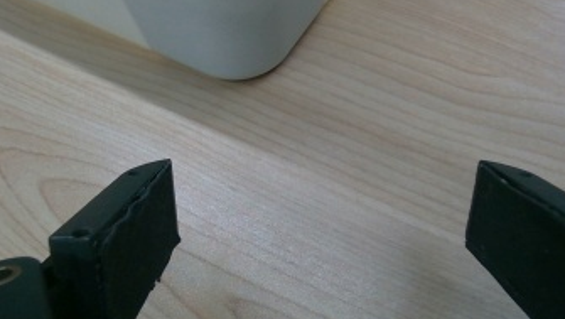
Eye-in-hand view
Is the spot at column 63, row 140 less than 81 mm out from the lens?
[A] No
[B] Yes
[A]

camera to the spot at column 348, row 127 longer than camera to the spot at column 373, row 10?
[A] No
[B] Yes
[A]

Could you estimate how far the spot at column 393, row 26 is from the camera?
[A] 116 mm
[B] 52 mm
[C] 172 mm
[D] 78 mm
[C]

